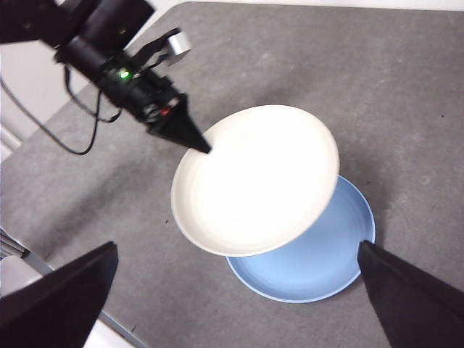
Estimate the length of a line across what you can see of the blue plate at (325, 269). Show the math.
Physical span ≈ 17.5 cm
Edge pixels: (257, 293), (371, 212)
Span in the image = √((371 - 257)² + (293 - 212)²) = 140 px
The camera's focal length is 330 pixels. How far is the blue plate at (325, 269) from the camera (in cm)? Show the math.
Distance = focal length × physical span / span in the image = 330 × 17.5 / 140 = 41.2 cm
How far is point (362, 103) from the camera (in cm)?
56.1
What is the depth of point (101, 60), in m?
0.336
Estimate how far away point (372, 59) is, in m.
0.616
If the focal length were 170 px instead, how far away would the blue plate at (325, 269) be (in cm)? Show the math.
Distance = focal length × physical span / span in the image = 170 × 17.5 / 140 = 21.2 cm
